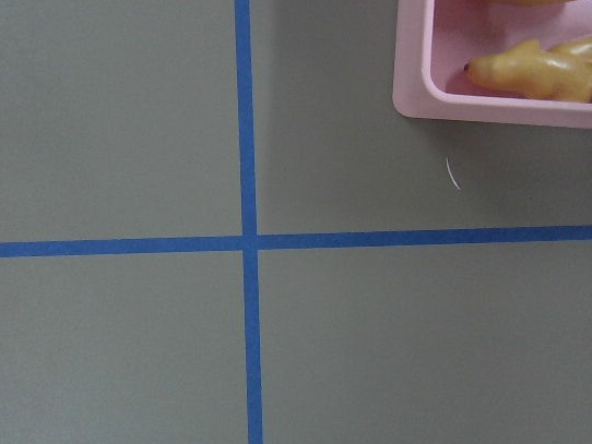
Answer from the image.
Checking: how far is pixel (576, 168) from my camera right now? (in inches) 13.8 inches.
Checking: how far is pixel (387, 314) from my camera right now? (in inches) 13.8 inches.
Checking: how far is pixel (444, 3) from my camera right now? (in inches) 13.2 inches.
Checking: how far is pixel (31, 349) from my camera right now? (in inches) 13.4 inches.
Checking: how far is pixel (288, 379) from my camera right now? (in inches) 13.8 inches.
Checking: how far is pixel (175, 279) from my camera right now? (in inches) 13.5 inches.
